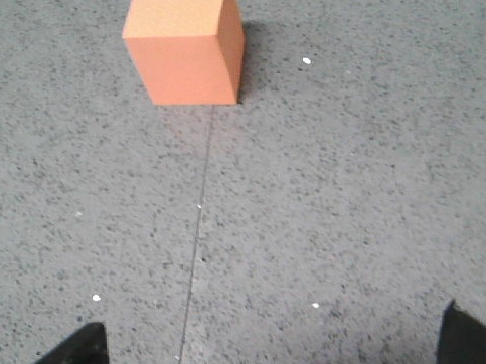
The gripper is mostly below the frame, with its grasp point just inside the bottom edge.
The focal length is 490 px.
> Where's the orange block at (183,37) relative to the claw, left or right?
Left
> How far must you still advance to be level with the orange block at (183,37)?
21.6 centimeters
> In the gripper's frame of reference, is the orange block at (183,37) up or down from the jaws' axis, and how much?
Up: 6.7 centimeters
